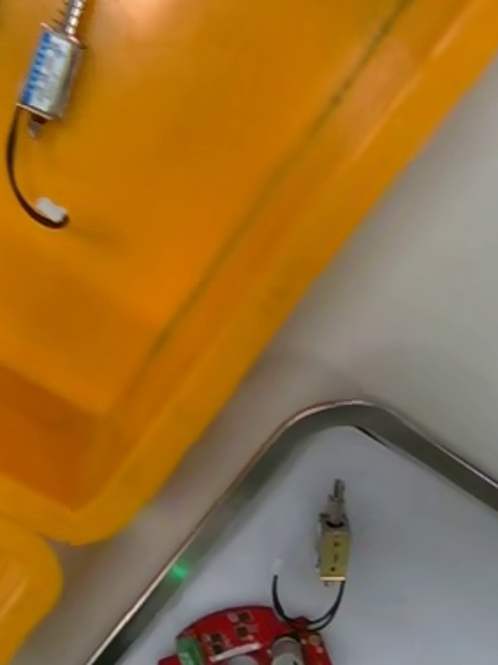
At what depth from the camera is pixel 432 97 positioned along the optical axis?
0.697 feet

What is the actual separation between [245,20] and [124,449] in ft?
0.55

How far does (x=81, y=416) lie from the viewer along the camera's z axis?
310 mm

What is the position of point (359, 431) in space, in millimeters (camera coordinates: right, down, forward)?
(52, 47, 322)

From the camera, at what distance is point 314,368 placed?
1.033 ft

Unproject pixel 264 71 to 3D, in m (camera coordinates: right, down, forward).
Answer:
(0.006, -0.099, 0.269)

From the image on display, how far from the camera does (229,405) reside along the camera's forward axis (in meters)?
0.32

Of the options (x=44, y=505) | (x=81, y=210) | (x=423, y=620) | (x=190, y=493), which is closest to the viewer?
(x=44, y=505)

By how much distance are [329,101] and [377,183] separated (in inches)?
2.73

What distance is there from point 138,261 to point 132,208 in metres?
0.02

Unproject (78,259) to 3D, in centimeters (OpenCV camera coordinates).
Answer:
(-7.1, -3.0, 29.0)

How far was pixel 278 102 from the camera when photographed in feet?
0.90

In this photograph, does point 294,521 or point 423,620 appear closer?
point 294,521

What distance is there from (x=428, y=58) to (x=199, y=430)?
14.1 centimetres

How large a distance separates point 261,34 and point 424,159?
0.269ft

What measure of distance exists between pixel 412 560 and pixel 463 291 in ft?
0.47

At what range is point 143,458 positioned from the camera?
0.25 metres

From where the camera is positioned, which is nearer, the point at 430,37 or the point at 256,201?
the point at 430,37

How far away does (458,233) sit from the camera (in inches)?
11.73

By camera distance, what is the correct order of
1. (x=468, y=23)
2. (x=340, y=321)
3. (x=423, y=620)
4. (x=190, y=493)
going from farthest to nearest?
(x=423, y=620) > (x=190, y=493) > (x=340, y=321) > (x=468, y=23)

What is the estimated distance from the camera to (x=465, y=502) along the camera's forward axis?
34.0cm

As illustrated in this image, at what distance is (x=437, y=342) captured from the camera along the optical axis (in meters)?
0.31
